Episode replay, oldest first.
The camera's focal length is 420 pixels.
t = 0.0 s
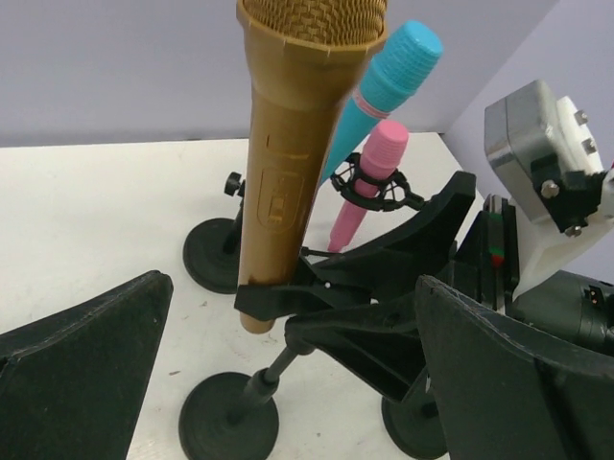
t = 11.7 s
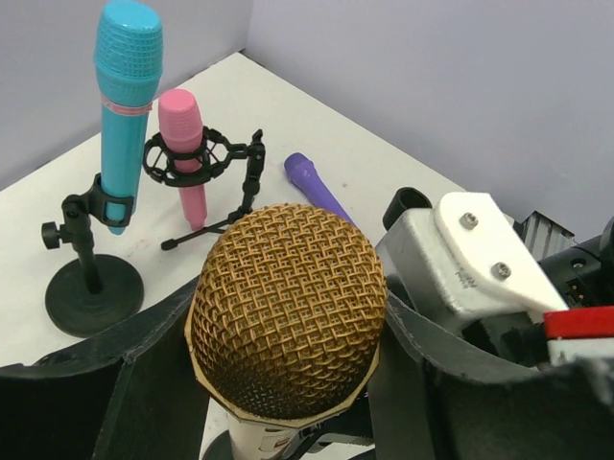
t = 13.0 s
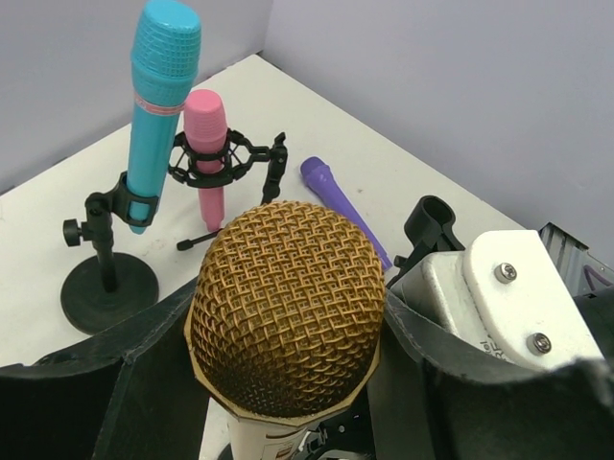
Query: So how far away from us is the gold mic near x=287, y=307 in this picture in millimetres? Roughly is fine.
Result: 92 millimeters
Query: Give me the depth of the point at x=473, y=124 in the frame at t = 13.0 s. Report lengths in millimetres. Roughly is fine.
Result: 824 millimeters
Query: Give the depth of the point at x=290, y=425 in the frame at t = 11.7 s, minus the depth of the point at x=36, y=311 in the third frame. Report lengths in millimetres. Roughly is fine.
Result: -395 millimeters
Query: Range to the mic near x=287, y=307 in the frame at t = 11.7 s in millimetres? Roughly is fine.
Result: 93 millimeters
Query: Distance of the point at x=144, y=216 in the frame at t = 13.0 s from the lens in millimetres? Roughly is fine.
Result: 395 millimeters
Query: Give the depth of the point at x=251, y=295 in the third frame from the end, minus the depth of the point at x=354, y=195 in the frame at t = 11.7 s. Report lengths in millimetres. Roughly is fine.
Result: -531 millimeters
